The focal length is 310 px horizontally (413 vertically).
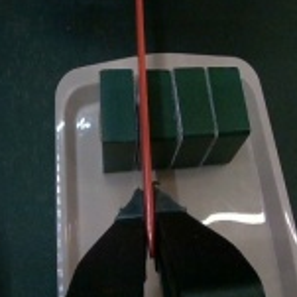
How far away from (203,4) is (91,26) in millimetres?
90

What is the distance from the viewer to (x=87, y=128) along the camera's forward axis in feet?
0.655

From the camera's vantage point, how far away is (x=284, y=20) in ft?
0.836

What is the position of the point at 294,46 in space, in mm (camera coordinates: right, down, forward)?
(115, -61, 248)

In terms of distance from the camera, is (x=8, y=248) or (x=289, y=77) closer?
(x=8, y=248)

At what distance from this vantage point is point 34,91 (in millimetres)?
206

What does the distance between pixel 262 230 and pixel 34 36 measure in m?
0.184

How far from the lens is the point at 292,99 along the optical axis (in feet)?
0.766

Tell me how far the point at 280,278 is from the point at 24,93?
0.186m

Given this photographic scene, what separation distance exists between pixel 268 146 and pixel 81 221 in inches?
4.93

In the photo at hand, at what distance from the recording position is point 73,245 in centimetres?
17.7

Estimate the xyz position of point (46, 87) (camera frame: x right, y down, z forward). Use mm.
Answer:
(-69, -31, 208)

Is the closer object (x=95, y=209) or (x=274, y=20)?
(x=95, y=209)

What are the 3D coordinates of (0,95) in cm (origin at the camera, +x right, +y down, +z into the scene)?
(-9.8, -2.6, 20.3)

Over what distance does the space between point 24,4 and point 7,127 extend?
74 millimetres

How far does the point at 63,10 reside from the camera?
0.748 ft

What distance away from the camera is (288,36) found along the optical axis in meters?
0.250

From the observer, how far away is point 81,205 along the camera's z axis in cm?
18.6

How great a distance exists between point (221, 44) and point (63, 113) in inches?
4.97

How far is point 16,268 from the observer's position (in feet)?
0.569
